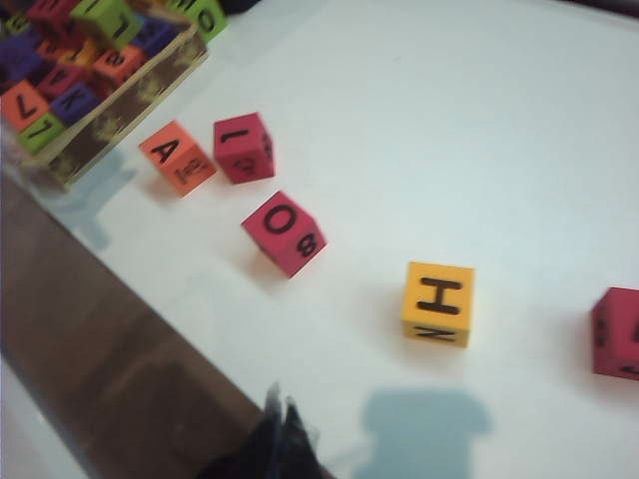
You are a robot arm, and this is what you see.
depth of point [76, 269] (m): 1.372
depth to point [580, 439] (m): 0.321
point [116, 134] vs point [594, 47] closest: point [594, 47]
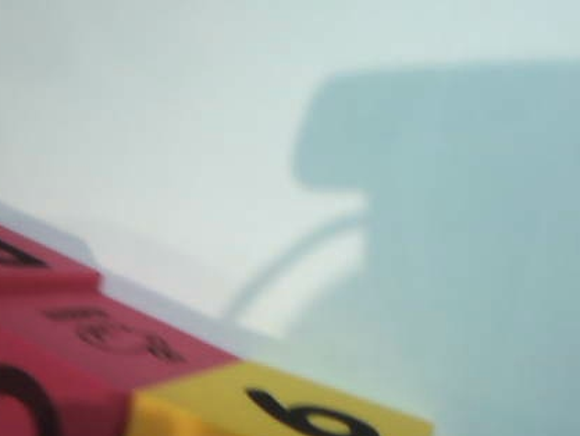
depth of point [68, 134] (m): 0.179
depth to point [92, 41] (m): 0.178
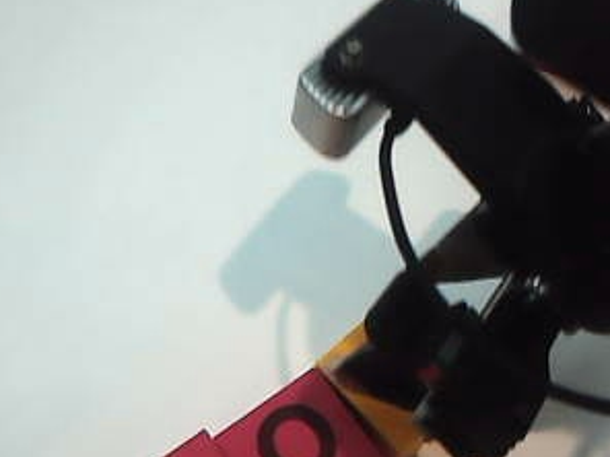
depth of point [563, 120] (m): 0.271
depth to point [275, 29] (m): 0.519
